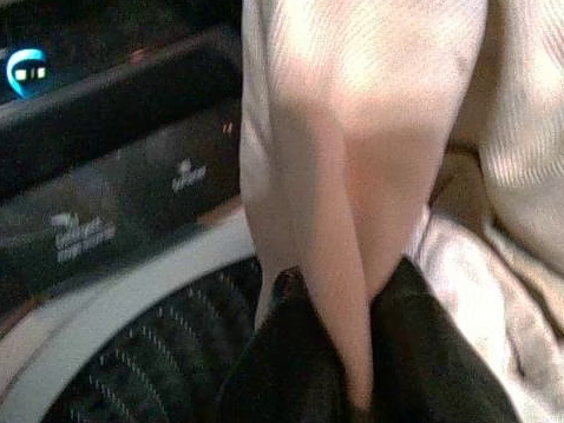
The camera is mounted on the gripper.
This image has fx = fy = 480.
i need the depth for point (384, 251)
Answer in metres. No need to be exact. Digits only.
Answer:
0.07
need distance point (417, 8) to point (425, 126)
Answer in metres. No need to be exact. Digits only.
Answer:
0.02
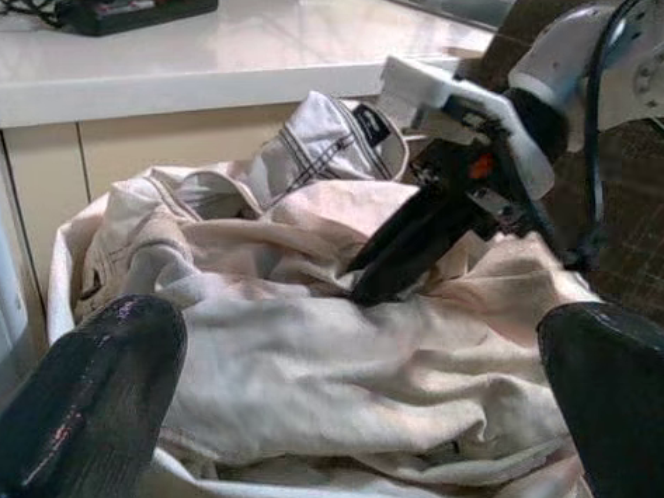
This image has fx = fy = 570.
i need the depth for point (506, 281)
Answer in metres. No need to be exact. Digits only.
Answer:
0.36
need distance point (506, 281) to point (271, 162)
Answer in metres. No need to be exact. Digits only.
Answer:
0.22
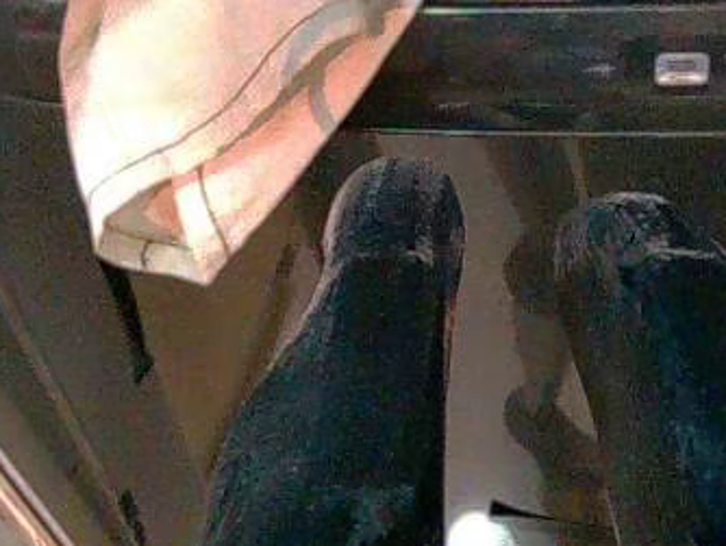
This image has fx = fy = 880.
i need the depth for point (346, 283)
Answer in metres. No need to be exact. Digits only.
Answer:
0.08
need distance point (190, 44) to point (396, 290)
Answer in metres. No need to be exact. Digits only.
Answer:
0.25
